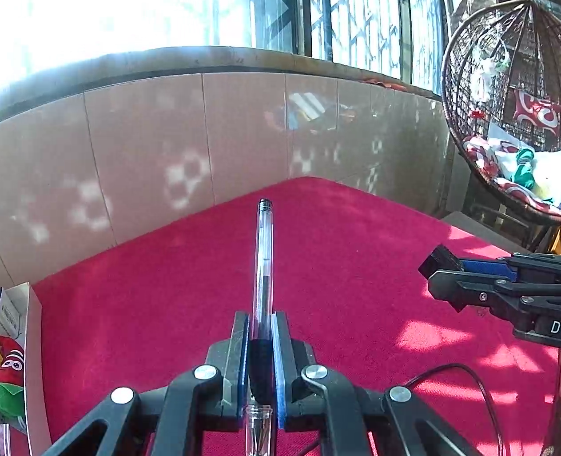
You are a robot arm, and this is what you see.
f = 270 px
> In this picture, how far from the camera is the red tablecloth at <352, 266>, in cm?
Approx. 34.6 centimetres.
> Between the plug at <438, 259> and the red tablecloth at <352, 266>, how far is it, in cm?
Approx. 19.5 centimetres.
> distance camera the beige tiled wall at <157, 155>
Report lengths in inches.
Approx. 15.5 inches.
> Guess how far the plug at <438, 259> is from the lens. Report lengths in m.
Approx. 0.154 metres.
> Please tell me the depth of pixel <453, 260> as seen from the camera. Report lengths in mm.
Approx. 159 millimetres.
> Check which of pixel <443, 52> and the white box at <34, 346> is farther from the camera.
Pixel <443, 52>.
